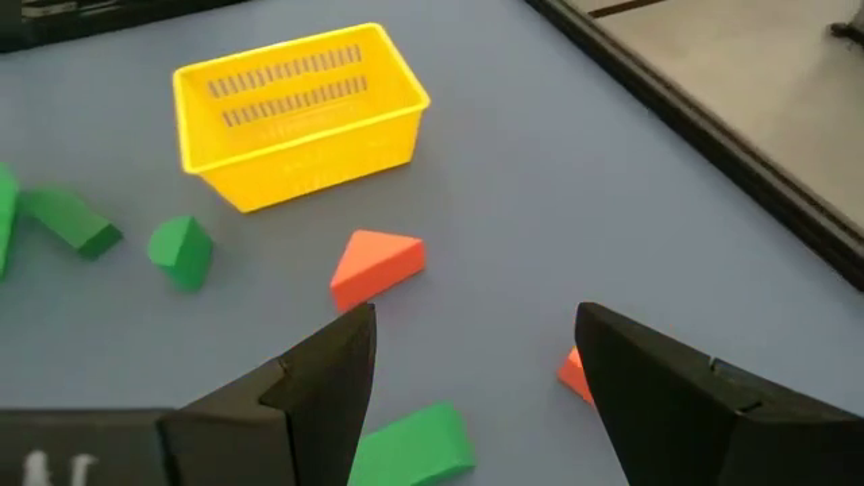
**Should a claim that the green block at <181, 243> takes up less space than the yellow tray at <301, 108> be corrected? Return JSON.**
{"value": "no"}

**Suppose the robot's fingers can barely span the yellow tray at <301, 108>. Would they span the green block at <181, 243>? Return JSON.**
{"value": "yes"}

